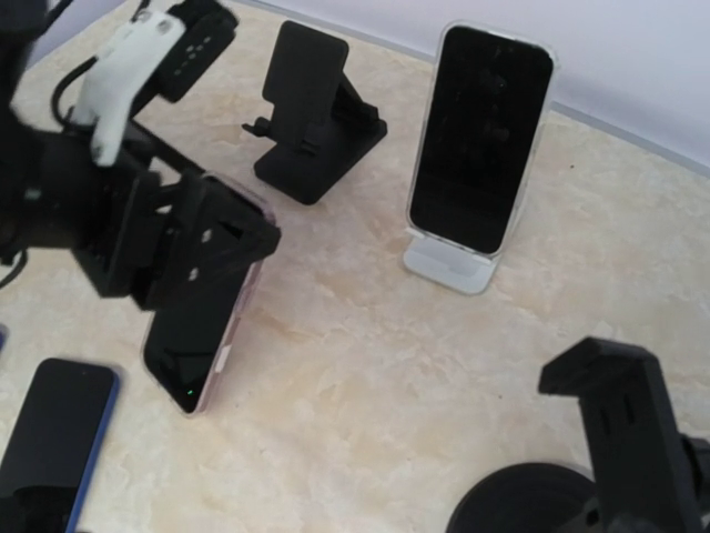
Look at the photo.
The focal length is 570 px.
What's the distance between the spot at pixel (508, 282) and the spot at pixel (44, 511)?
A: 1059mm
B: 213mm
C: 363mm
D: 620mm

C

Which of the spot at pixel (162, 443) or the spot at pixel (409, 264) is the shorter distance from the camera?
A: the spot at pixel (162, 443)
B: the spot at pixel (409, 264)

A

The spot at pixel (121, 470) — depth?
A: 762mm
B: 1651mm
C: 352mm

C

Of the two, the spot at pixel (44, 511) and the spot at pixel (508, 282), which one is farther back?
A: the spot at pixel (508, 282)
B: the spot at pixel (44, 511)

A

hey which is further back, the spot at pixel (530, 19) or the spot at pixel (541, 458)
A: the spot at pixel (541, 458)
B: the spot at pixel (530, 19)

B

how far is it the spot at pixel (162, 443) to the spot at pixel (541, 458)
A: 172mm
B: 249mm

B

